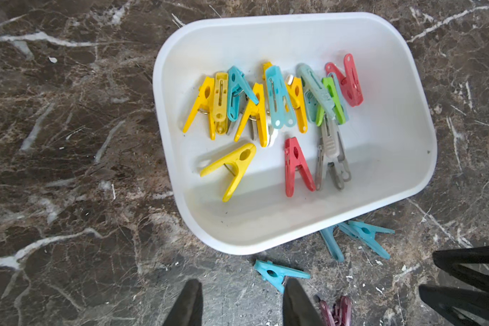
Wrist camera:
Tell me the horizontal and vertical moves to align the end effector with the white storage box at (273, 19). -> 0.026 meters to the right, 0.095 meters up
Please estimate how far the white storage box at (273, 19) lies ahead of the gripper tips along its pointing axis. -> 0.158 meters
